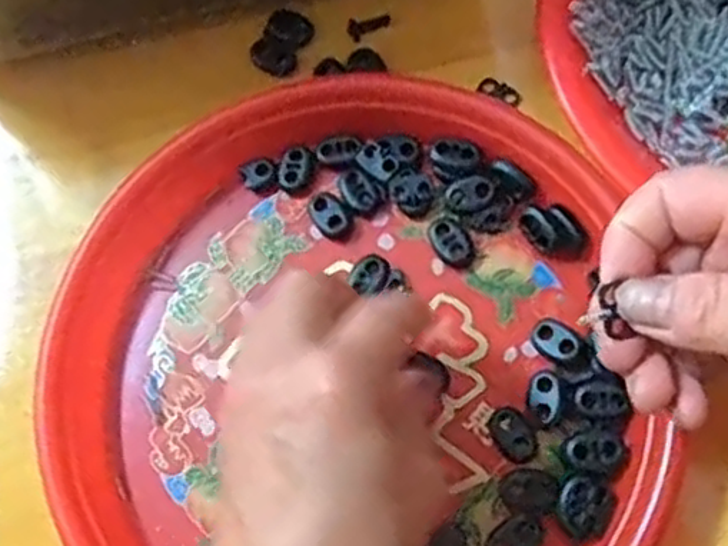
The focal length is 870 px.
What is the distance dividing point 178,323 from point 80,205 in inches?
3.13

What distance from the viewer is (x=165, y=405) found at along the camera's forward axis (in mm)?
352

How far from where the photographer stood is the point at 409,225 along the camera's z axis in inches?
14.08

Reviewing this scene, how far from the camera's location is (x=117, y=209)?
0.36 metres

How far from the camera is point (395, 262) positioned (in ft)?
1.17

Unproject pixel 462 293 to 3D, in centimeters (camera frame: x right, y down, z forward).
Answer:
(4.0, 0.8, 34.9)

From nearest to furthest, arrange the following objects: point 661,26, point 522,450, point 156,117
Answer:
1. point 522,450
2. point 661,26
3. point 156,117

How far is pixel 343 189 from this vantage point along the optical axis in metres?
0.36

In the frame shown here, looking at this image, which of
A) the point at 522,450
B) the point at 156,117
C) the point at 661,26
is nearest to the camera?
the point at 522,450

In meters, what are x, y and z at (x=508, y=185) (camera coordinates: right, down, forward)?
(0.058, -0.035, 0.350)

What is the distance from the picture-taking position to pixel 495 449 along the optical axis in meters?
0.33

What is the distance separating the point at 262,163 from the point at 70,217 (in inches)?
3.80

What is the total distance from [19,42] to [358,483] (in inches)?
10.27

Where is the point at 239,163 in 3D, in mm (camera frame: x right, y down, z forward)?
(-53, -47, 371)

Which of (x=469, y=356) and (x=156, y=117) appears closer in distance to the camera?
(x=469, y=356)

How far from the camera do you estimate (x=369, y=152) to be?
0.36 meters

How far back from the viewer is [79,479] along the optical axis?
1.086 feet

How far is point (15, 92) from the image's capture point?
1.274ft

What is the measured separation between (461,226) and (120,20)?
0.18 meters

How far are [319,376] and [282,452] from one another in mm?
24

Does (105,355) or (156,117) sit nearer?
(105,355)

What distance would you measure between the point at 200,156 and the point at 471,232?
0.12 meters
